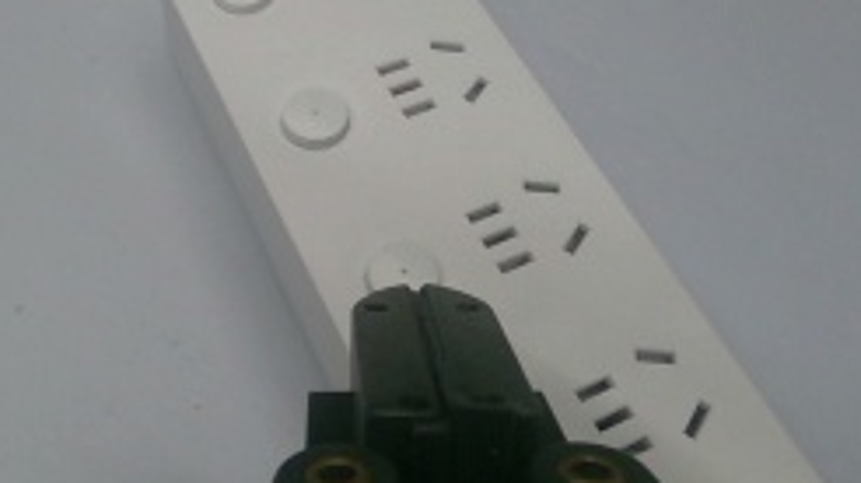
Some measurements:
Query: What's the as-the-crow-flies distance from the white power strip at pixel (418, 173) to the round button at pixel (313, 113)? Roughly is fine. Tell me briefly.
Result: It comes to 1 inch.
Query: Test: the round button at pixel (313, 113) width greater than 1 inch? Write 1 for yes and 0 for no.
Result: 0
